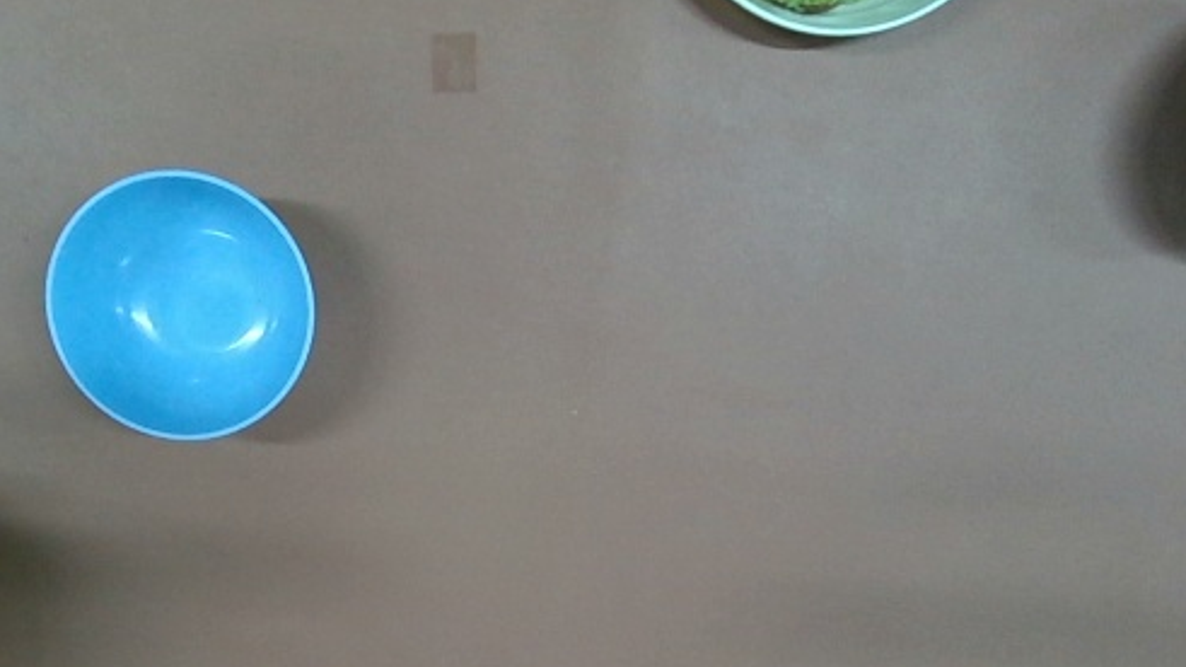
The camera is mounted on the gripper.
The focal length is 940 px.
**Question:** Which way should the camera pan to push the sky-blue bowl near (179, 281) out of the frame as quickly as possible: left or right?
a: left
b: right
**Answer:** b

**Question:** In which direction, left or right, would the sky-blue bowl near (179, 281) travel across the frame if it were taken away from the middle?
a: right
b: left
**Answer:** b

